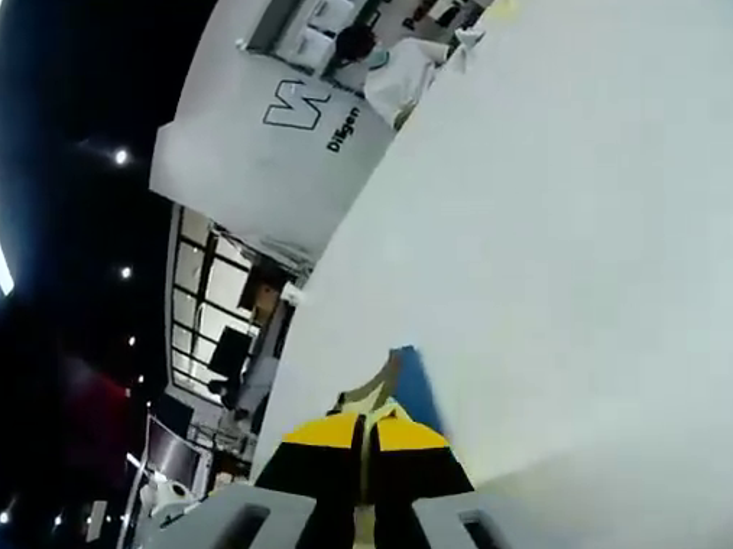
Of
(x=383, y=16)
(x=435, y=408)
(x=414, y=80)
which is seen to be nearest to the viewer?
(x=435, y=408)

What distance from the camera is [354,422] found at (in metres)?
0.100

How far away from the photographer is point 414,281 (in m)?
0.357

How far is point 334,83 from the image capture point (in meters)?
2.131

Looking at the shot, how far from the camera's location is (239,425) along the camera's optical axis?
3.069 metres

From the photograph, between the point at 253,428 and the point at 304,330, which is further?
the point at 253,428

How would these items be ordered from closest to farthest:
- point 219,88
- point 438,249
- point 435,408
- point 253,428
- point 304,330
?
point 435,408
point 438,249
point 304,330
point 219,88
point 253,428

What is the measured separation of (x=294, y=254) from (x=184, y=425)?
1.948 m

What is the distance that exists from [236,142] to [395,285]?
105.05 inches

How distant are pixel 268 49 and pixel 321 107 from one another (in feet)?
2.321

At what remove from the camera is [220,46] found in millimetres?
1886

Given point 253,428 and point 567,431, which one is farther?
point 253,428

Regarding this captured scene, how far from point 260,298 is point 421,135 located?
238.5cm

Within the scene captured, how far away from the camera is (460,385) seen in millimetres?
205

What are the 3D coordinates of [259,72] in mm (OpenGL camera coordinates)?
(-903, 1733, -2088)

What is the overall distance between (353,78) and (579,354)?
8.445 ft

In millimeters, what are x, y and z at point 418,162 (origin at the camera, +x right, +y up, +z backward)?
(101, 215, -556)

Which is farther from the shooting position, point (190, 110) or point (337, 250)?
point (190, 110)

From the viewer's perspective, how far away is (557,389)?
0.131 meters

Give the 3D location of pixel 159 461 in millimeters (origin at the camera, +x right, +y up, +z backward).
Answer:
(-753, -689, -772)

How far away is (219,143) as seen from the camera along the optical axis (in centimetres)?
241.8

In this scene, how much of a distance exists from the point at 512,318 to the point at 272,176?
279.3cm

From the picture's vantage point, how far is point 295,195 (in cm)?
274.1
